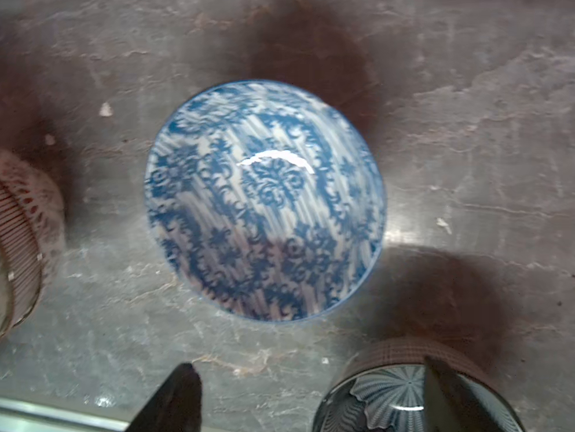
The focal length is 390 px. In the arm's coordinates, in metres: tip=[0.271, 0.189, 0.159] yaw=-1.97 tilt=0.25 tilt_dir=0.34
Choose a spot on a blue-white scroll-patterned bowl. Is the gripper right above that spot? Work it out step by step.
Blue-white scroll-patterned bowl: pixel (264, 181)
Going straight down, the gripper lands at: (347, 195)
Gap right in the image ≈ -0.051 m
Gap up in the image ≈ 0.000 m
Image right, in the arm's axes = (cos(yaw), sin(yaw)) = (cos(-1.97), sin(-1.97)) = (-0.389, -0.921)
Image up, in the arm's axes = (-sin(yaw), cos(yaw)) = (0.921, -0.389)
Move = gap right * image right + gap up * image up = -0.051 * (-0.389, -0.921) + 0.000 * (0.921, -0.389) = (0.020, 0.047) m
New position = tip + move = (0.271, 0.189) + (0.020, 0.047) = (0.291, 0.236) m
Length of the move = sqrt(0.020^2 + 0.047^2) = 0.051 m
Lined up (within 0.02 m)? 0.051 >= 0.02, so no
